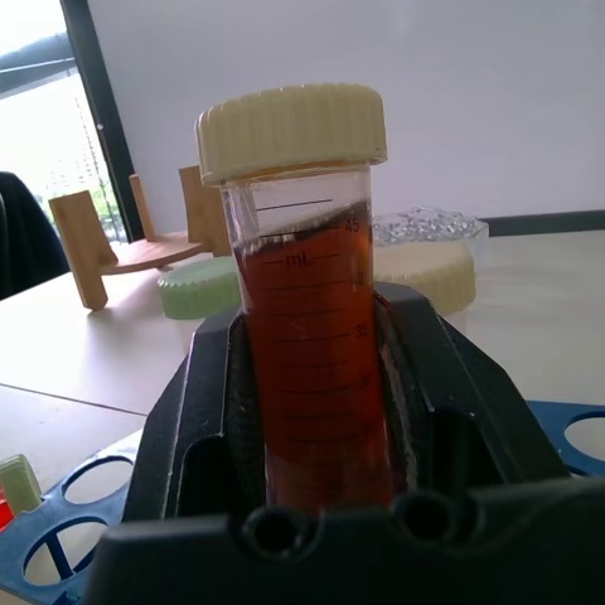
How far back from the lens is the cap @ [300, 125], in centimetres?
7
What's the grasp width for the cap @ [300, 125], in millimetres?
11
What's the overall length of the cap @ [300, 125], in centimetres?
3
